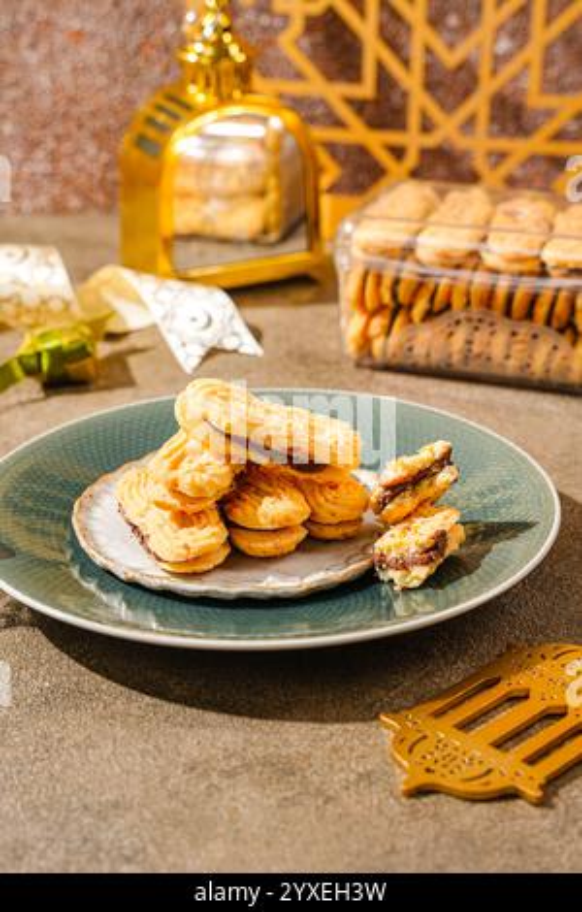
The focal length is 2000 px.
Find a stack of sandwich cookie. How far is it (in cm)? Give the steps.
Location: (243, 480)
Edge pixels: (119, 501), (357, 462)
Size in pixels = √((357 − 119)² + (501 − 462)²) = 241 px
Physical size ≈ 8.9 cm
Depth = focal length × physical size / size in pixels = 2000 × 8.9 / 241 = 73.9 cm
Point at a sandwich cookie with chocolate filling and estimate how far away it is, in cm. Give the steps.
Location: (418, 546)
Edge pixels: (381, 577), (458, 513)
Size in pixels = √((458 − 381)² + (577 − 513)²) = 100 px
Physical size ≈ 3.7 cm
Depth = focal length × physical size / size in pixels = 2000 × 3.7 / 100 = 74.0 cm
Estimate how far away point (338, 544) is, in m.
0.758
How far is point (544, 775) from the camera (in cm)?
66.1
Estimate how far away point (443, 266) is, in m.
0.969
